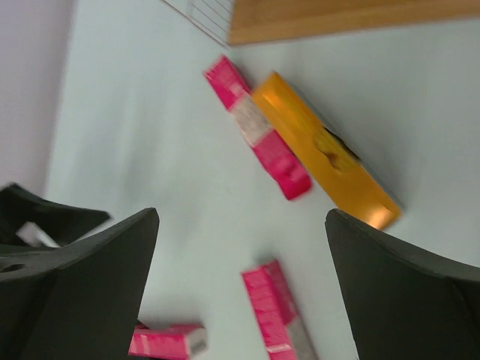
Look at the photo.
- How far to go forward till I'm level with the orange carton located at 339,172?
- roughly 9.0 cm
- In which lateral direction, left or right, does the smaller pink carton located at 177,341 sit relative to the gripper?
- left
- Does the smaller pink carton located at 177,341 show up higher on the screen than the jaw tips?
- no
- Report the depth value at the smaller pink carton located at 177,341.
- roughly 38.4 cm
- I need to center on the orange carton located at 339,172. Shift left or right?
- right
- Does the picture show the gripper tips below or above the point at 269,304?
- above
